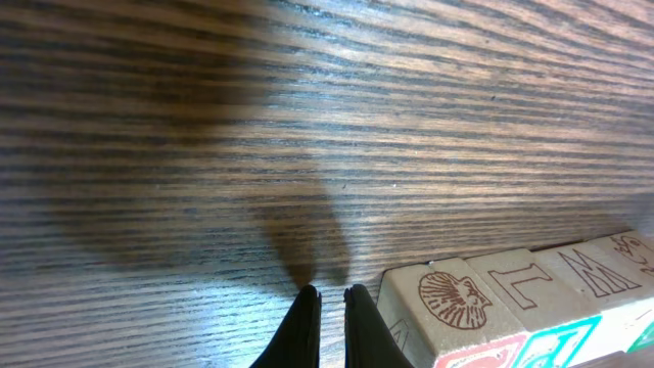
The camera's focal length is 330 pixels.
**Question:** How far back from the lens is the surface at (174, 177) in m? Format: JSON
**Answer:** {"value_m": 0.069}

**Question:** As seen in the photo, which lies farther from the camera: the surface at (288, 306) or the surface at (338, 140)? Format: JSON
**Answer:** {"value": "surface at (288, 306)"}

**Question:** How far do you reckon the surface at (552, 294) is from the surface at (174, 177) in m? Format: JSON
**Answer:** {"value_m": 0.115}

**Question:** Could you estimate how far the surface at (343, 151) is from the camera in m? Format: JSON
**Answer:** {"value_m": 0.078}

**Question:** Distance from the surface at (288, 306) to the surface at (415, 116) in m? Format: JSON
**Answer:** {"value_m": 0.066}

**Question:** From the camera, how far is the surface at (318, 247) in m? Format: JSON
**Answer:** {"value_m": 0.091}

**Question:** From where this photo was taken, how far away is the surface at (415, 116) in m? Format: JSON
**Answer:** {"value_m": 0.079}

